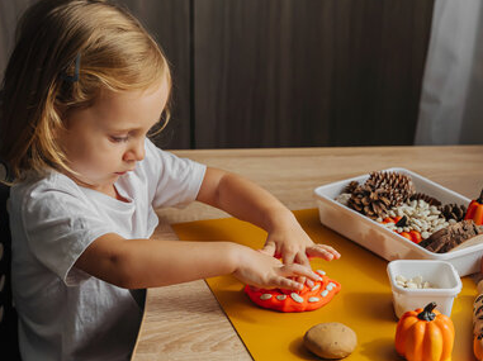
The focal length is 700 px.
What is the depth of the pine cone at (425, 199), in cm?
116.8
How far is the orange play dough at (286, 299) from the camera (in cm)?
92.6
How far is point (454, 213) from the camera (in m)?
1.11
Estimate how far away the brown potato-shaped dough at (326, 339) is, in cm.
82.4
